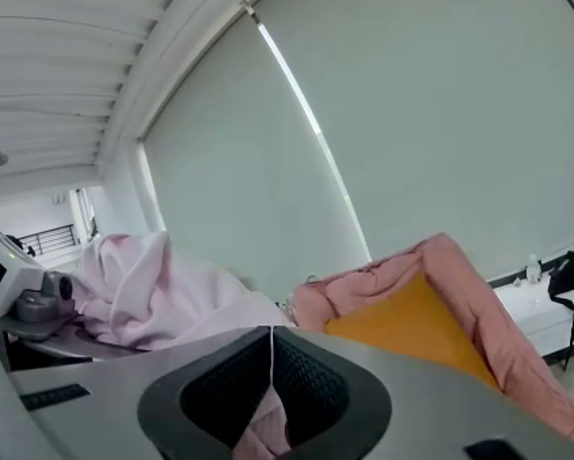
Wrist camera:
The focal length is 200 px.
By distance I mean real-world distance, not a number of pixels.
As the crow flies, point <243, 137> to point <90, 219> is 4082 mm.
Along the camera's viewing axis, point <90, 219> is 3072 mm out.
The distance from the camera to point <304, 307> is 720 mm.
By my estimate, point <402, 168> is 846 mm from the camera.
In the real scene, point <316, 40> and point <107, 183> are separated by 2909 mm, point to point.
